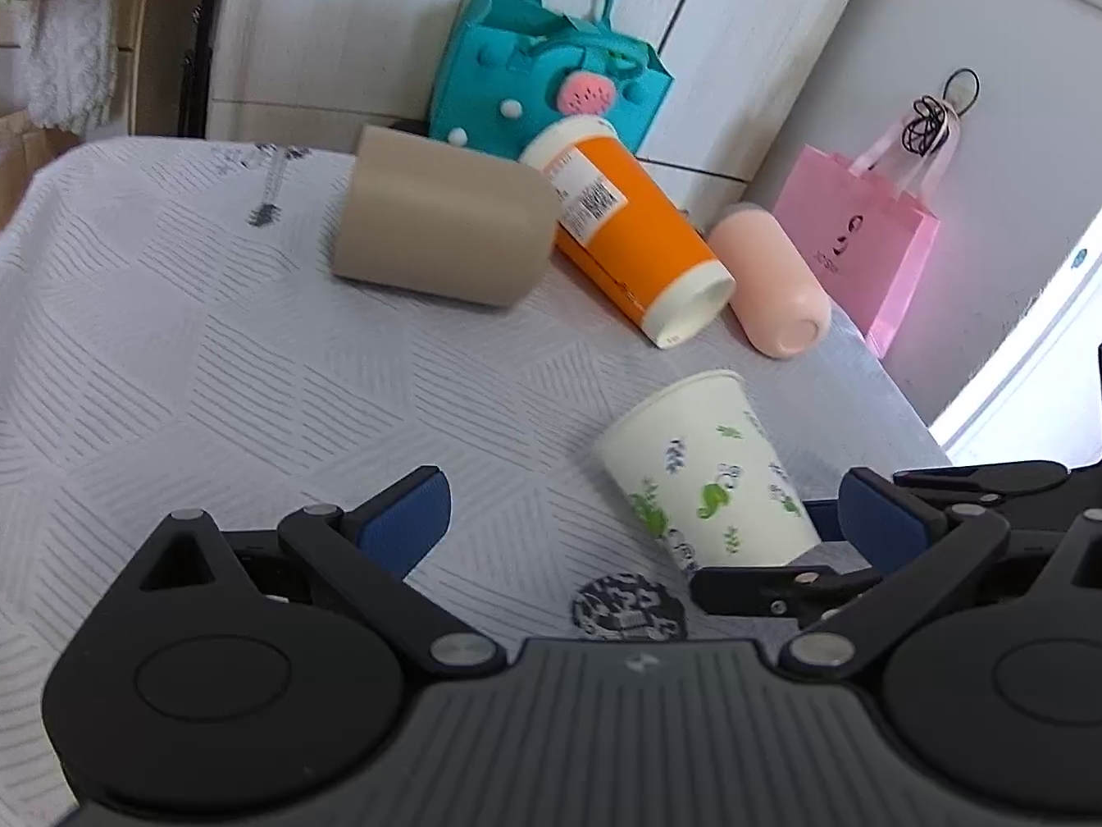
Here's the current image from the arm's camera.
The depth of the orange cup near (623, 231) relative to the pink bag near (860, 224), from the camera's perspective: closer.
Relative to the pink cup near (778, 302), the pink bag near (860, 224) in camera depth is farther.
Toward the teal bag near (514, 54), the orange cup near (623, 231) must move in the image in this vertical direction: up.
the way the pink bag near (860, 224) has to move sideways to be horizontally centred in the shot: left.
In the frame, the orange cup near (623, 231) relative to the pink bag near (860, 224) is on the left.
Which way the teal bag near (514, 54) moves to reach the pink bag near (860, 224), left or right in the image: right.
